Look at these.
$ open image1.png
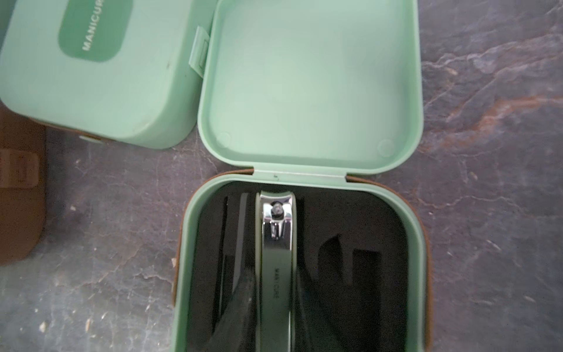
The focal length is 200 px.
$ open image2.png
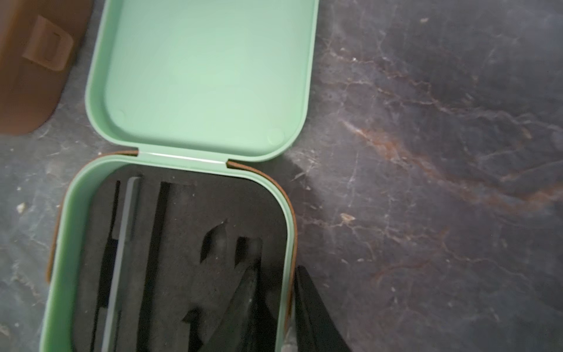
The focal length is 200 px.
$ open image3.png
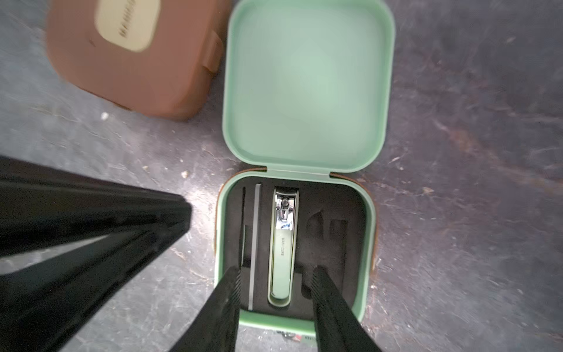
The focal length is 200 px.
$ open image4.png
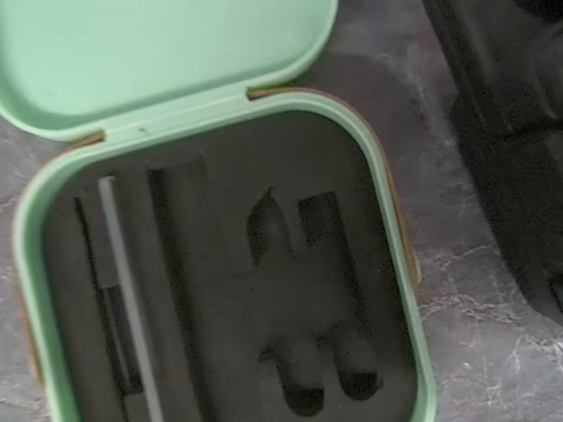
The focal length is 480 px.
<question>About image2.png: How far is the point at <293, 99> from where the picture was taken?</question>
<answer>0.102 m</answer>
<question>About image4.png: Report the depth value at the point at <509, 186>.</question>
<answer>0.124 m</answer>
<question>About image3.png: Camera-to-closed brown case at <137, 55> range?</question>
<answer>0.125 m</answer>
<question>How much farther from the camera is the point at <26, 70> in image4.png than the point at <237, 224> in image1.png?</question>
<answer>0.053 m</answer>
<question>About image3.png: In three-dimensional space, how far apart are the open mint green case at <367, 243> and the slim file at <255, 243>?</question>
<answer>0.081 m</answer>
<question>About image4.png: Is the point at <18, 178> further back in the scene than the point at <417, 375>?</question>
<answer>yep</answer>
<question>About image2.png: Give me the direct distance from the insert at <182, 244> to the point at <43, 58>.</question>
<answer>0.123 m</answer>
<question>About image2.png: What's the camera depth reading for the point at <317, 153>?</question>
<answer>0.105 m</answer>
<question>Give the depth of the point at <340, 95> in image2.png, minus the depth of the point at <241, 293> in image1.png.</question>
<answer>0.037 m</answer>
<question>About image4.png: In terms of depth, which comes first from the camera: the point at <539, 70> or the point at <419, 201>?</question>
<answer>the point at <539, 70></answer>
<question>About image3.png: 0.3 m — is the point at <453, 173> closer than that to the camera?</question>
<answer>yep</answer>
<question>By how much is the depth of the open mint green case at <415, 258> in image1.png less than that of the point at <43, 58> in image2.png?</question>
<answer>0.022 m</answer>
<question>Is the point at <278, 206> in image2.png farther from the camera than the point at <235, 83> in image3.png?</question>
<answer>nope</answer>
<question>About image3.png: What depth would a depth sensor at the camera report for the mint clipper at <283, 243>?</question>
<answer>0.149 m</answer>
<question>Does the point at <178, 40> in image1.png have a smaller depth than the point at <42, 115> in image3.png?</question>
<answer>yep</answer>
